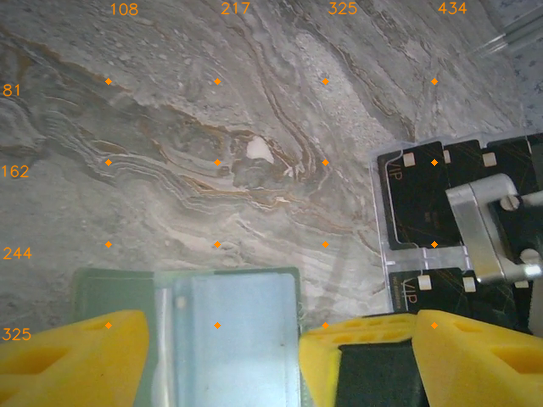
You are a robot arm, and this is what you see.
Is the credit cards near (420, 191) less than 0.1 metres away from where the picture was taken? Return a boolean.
False

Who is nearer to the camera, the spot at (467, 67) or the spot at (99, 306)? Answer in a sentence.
The spot at (99, 306) is closest.

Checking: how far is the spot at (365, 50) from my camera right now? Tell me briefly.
Around 0.334 metres.

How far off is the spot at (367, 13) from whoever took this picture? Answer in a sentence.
It's about 0.353 metres away.

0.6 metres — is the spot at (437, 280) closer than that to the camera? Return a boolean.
True

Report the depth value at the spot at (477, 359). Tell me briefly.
Somewhere near 0.065 metres.

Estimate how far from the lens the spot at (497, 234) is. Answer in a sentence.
I'd estimate 0.123 metres.

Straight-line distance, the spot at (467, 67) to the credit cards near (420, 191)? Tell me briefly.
Roughly 0.332 metres in a straight line.

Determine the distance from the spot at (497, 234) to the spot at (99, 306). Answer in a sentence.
It comes to 0.171 metres.

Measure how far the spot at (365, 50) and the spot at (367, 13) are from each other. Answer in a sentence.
That's roughly 0.054 metres.

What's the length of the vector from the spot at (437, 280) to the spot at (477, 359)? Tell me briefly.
Around 0.215 metres, point to point.

